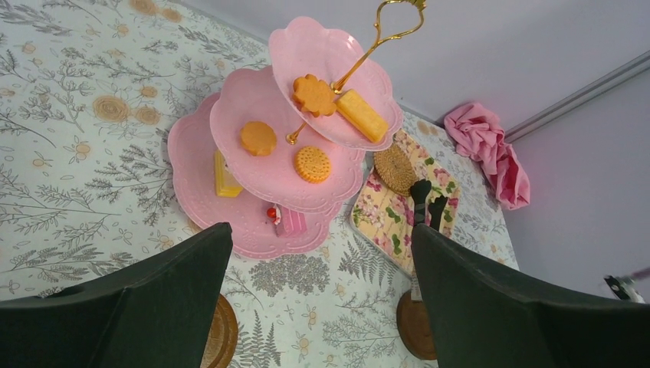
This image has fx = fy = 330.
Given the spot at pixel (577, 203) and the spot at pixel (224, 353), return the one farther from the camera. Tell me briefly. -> Looks like the spot at pixel (577, 203).
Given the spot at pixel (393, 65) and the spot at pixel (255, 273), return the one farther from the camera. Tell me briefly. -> Looks like the spot at pixel (393, 65).
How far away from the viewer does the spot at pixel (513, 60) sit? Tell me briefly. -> Around 696 mm.
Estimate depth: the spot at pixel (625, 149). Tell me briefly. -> That's 701 mm.
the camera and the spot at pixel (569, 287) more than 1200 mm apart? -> no
